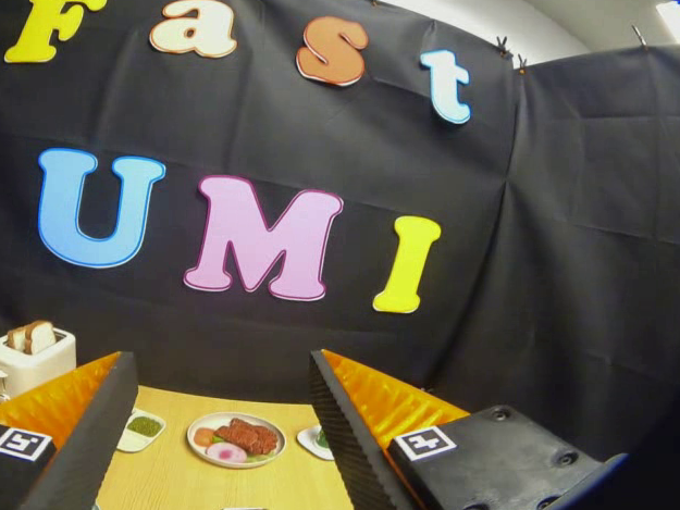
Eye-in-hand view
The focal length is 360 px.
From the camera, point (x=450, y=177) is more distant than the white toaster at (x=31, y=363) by 514 millimetres.
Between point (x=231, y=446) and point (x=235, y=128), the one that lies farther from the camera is point (x=235, y=128).
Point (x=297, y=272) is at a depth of 852 millimetres.
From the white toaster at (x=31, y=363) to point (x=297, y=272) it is 633 millimetres.
